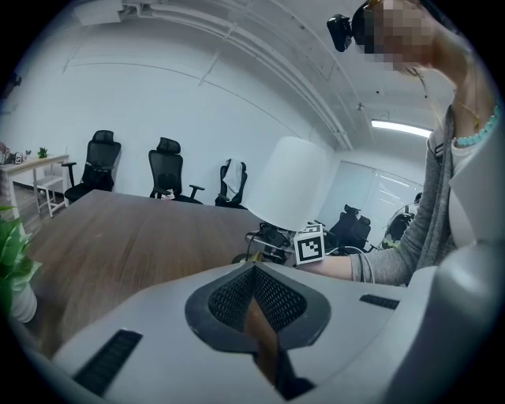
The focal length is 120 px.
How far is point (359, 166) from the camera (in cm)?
250.4
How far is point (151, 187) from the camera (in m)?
1.406
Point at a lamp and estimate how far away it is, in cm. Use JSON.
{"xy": [288, 185], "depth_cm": 21.0}
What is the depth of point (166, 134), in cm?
127.5
